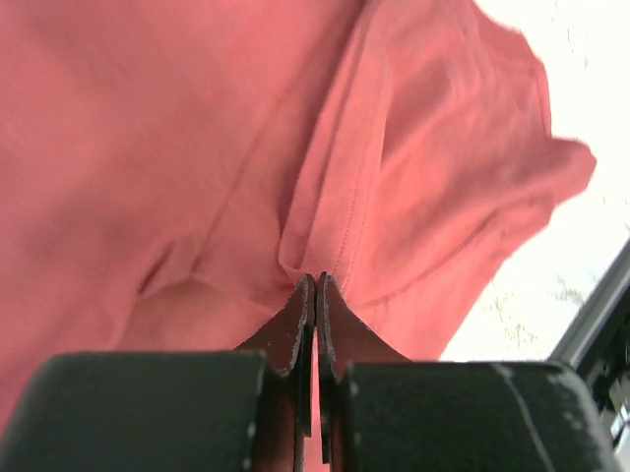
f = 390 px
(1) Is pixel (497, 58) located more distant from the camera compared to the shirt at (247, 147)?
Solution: yep
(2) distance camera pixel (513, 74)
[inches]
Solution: 10.4 inches
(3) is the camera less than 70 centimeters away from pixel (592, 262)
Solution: yep
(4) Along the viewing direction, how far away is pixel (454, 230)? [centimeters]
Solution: 23.0 centimeters
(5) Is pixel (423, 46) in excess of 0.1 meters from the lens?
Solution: yep
